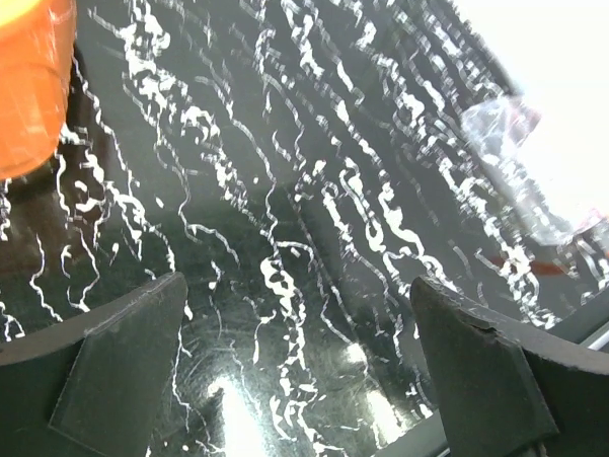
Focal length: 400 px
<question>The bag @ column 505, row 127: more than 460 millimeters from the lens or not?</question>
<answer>Yes</answer>
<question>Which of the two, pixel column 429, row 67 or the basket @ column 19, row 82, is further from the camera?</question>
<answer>pixel column 429, row 67</answer>
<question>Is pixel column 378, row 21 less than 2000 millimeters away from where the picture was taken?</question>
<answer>Yes</answer>
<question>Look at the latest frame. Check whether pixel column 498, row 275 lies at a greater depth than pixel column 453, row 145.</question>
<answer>No</answer>
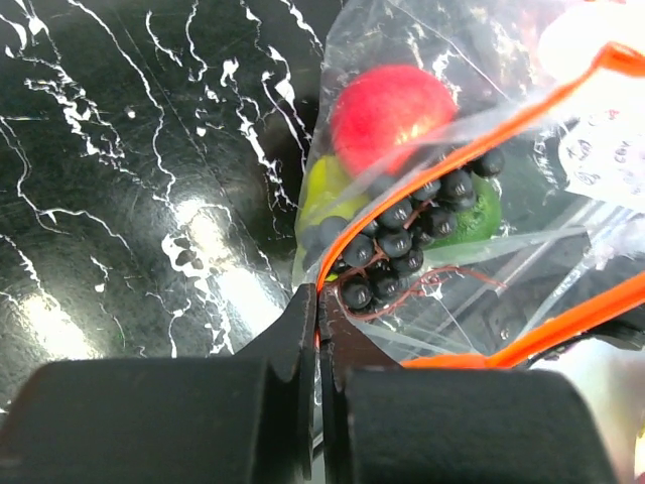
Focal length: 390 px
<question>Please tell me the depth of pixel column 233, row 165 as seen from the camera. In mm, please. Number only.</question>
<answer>314</answer>
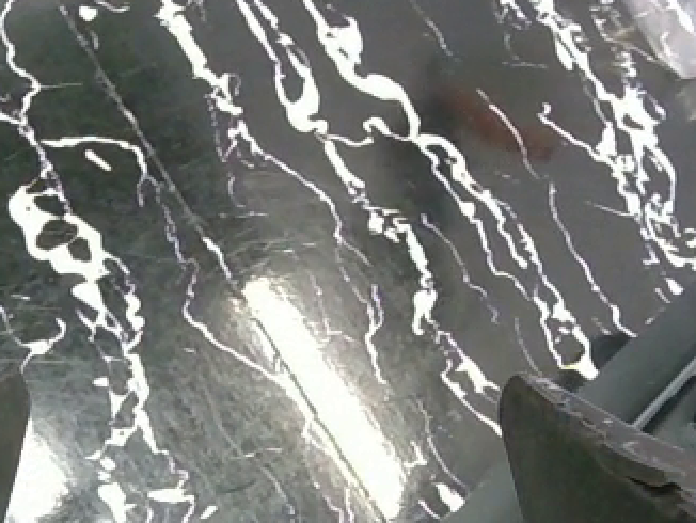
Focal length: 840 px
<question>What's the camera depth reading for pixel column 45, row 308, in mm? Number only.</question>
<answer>293</answer>
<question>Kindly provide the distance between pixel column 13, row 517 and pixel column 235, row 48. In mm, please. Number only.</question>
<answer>215</answer>
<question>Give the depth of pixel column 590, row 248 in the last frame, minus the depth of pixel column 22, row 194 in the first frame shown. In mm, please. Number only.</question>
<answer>102</answer>
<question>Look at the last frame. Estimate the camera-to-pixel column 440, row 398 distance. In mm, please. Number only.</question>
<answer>367</answer>
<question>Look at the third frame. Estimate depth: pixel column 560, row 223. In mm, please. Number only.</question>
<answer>433</answer>
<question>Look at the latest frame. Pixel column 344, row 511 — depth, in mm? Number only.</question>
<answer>329</answer>
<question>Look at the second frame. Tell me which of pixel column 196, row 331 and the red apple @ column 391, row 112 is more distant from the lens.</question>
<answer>pixel column 196, row 331</answer>
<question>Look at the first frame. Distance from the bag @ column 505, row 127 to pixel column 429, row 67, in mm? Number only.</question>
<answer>152</answer>
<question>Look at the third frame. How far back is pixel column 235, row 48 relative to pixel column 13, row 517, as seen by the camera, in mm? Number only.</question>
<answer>100</answer>
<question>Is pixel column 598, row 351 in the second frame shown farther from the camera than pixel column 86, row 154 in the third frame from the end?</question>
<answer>Yes</answer>
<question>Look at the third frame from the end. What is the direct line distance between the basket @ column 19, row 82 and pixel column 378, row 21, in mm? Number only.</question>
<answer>538</answer>
